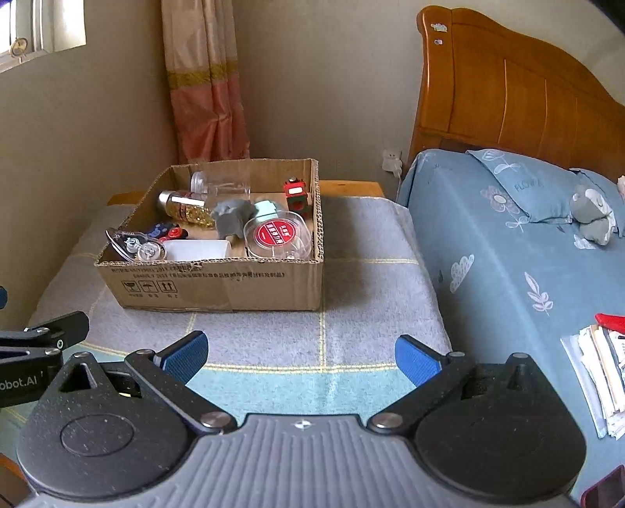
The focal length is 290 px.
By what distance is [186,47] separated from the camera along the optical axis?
60.5 cm

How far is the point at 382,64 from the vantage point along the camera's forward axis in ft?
3.016

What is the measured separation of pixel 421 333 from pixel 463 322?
17.78 inches

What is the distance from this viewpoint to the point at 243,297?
297 millimetres

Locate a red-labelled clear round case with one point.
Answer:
(275, 235)

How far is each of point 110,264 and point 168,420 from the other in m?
0.273

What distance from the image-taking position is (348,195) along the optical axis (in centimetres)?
49.6

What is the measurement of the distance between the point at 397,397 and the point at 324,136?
1.143 meters

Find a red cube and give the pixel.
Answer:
(297, 194)

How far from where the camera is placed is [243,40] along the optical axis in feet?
2.803

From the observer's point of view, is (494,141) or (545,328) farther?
(494,141)

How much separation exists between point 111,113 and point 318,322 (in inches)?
26.52

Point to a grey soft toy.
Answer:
(594,215)

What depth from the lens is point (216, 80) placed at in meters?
0.716

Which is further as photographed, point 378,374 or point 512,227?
point 512,227

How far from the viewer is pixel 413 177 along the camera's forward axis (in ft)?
3.419

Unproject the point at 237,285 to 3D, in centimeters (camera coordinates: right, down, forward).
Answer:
(-6.6, 1.6, 28.4)

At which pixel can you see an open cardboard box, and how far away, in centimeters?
(219,285), 28.4 centimeters

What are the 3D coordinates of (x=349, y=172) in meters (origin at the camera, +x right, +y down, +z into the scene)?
(0.208, -0.442, 1.281)

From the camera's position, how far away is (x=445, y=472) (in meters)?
0.037

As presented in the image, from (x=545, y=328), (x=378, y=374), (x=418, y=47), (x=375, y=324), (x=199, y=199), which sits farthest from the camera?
(x=418, y=47)

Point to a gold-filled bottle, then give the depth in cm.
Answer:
(188, 207), 38.0 cm

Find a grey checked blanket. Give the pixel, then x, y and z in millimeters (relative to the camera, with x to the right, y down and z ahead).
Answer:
(371, 289), at (81, 26, 345)
